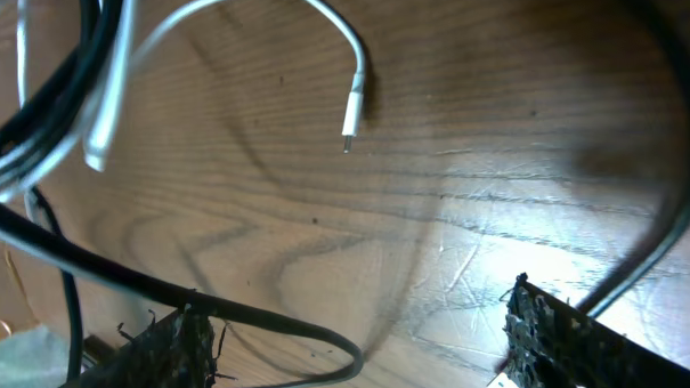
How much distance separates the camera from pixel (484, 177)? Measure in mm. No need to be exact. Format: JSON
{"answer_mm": 132}
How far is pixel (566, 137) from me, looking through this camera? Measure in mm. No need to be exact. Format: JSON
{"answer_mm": 113}
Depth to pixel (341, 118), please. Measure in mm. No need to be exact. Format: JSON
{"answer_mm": 163}
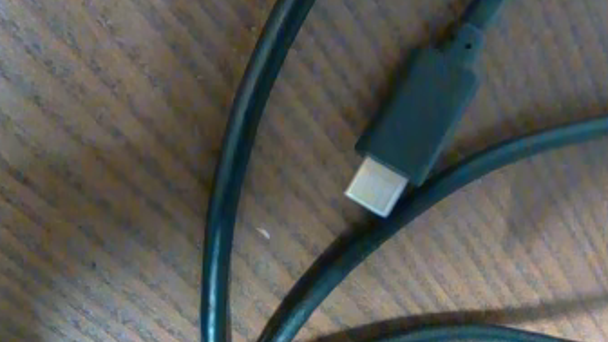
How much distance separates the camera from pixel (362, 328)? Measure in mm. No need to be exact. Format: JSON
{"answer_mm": 114}
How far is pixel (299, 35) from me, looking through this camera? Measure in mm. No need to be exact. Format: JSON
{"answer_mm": 88}
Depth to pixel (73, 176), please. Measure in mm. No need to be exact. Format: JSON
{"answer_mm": 81}
